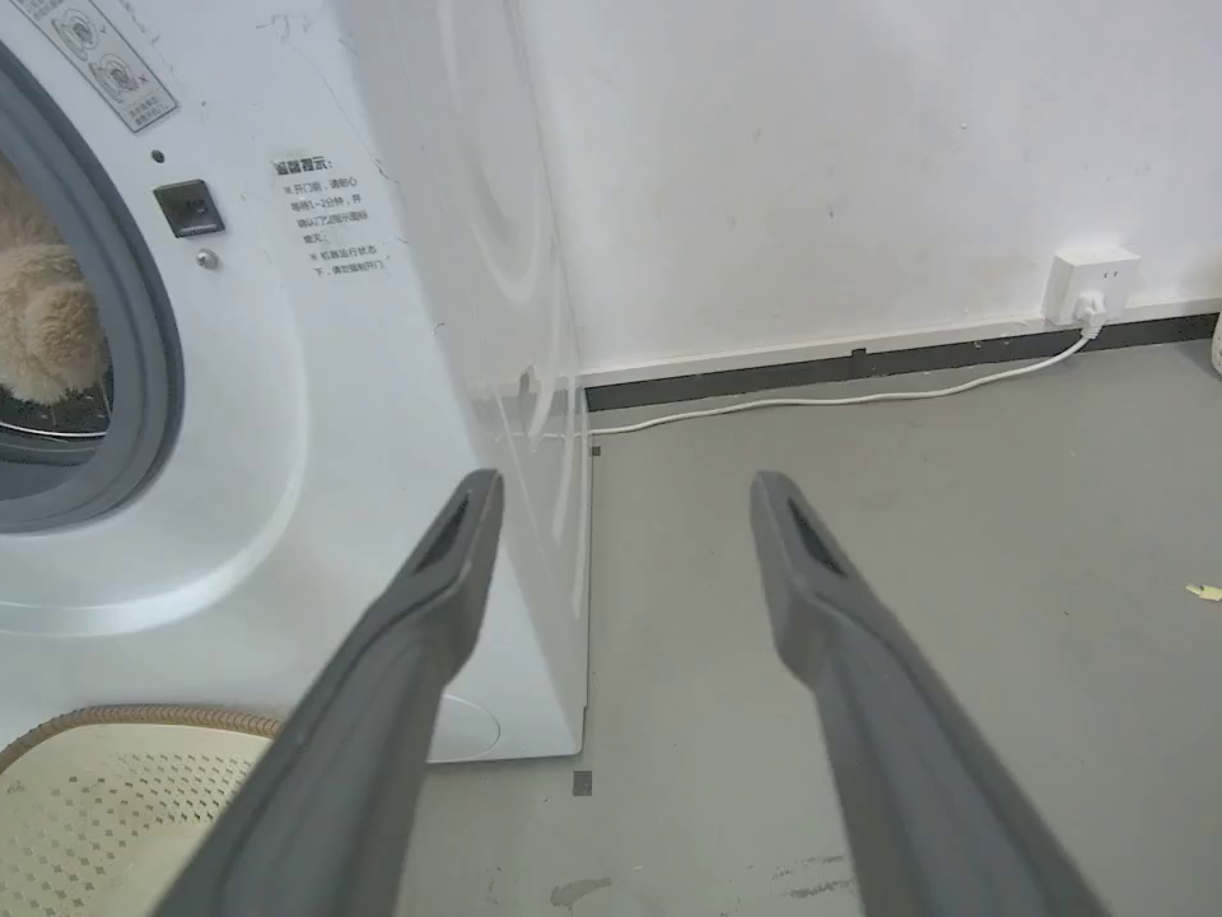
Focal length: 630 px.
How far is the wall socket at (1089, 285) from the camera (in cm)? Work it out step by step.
Real size: about 10.7 cm
Edges: (1048, 285), (1134, 285)
Size in pixels = 1134 - 1048 = 86 px
Depth = focal length * real size / size in pixels = 630 * 10.7 / 86 = 78.4 cm
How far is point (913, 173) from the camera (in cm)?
73.6
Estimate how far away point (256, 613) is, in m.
0.39
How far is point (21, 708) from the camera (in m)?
0.47
